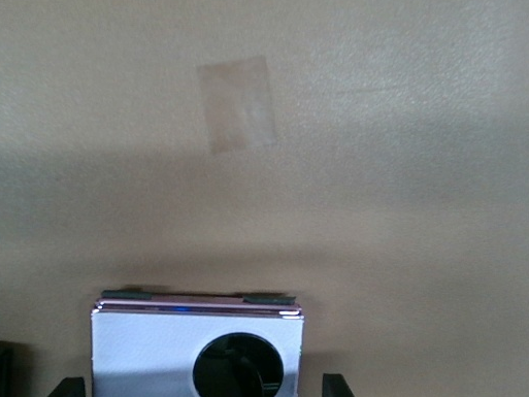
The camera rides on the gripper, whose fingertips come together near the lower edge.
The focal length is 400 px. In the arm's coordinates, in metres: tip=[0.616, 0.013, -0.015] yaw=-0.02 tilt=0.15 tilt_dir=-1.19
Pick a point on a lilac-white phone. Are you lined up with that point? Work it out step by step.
Lilac-white phone: pixel (198, 393)
Spot straight below the gripper: (206, 383)
Gap right in the image ~ -0.002 m
Gap up in the image ~ 0.010 m (measured parallel to the ground, though from here the point appears below the landing spot)
Image right, in the arm's axes = (cos(yaw), sin(yaw)) = (cos(-0.02), sin(-0.02)) = (1.000, -0.020)
Image up, in the arm's axes = (-sin(yaw), cos(yaw)) = (0.020, 1.000)
Move = gap right * image right + gap up * image up = -0.002 * (1.000, -0.020) + 0.010 * (0.020, 1.000) = (-0.002, 0.010) m
New position = tip + move = (0.616, 0.013) + (-0.002, 0.010) = (0.614, 0.023) m
Distance to move = sqrt((-0.002)**2 + 0.010**2) = 0.010 m
Lined up (within 0.02 m)? 0.010 < 0.02, so yes
